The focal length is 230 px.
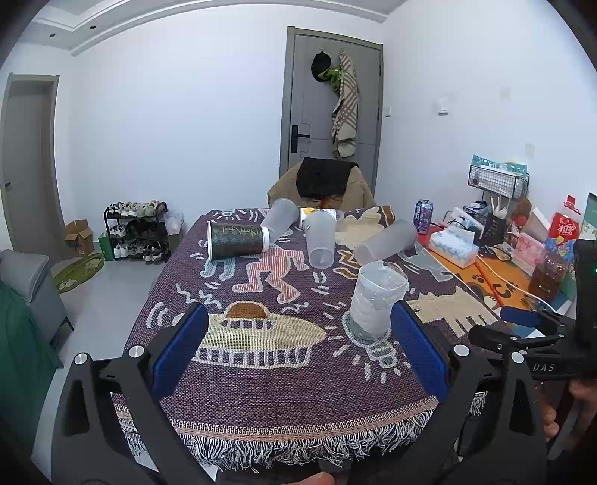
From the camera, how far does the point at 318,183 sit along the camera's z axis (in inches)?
47.94

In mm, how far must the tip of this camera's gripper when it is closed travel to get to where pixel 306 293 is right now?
288

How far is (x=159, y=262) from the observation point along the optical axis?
5.876 feet

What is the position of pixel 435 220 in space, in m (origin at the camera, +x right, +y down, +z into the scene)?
(0.870, -0.117, 1.274)

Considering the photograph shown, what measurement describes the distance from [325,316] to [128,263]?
2.133 meters

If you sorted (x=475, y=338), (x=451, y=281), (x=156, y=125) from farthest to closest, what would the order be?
(x=156, y=125), (x=451, y=281), (x=475, y=338)

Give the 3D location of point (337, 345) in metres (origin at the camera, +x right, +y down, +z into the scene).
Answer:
(0.057, 0.153, 0.303)

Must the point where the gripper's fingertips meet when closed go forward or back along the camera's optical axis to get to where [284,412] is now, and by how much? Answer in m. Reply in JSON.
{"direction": "forward", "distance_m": 0.072}

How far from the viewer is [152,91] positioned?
138.6 cm

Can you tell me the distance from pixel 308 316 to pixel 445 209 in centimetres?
122.7

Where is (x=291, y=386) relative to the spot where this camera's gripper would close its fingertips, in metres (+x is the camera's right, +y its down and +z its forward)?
(-0.009, 0.144, 0.106)

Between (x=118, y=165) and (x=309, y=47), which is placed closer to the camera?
(x=309, y=47)

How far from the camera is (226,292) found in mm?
400

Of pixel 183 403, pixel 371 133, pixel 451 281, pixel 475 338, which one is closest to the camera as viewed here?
pixel 475 338

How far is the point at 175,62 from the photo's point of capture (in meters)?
1.318

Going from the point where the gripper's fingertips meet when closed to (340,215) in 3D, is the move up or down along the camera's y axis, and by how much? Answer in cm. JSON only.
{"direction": "up", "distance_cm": 10.7}

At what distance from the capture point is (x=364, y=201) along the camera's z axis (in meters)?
1.108

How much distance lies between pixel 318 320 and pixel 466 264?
471 mm

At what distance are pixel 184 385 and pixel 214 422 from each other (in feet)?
0.208

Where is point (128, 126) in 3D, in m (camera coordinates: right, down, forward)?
(-1.534, -1.014, 1.459)

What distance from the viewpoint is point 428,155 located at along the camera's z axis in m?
1.275

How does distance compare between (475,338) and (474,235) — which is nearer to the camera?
(475,338)

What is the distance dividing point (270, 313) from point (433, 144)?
56.85 inches

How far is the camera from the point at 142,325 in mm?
267

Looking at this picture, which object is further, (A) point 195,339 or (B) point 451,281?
(B) point 451,281

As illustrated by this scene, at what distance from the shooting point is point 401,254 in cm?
57.0

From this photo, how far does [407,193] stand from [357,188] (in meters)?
0.697
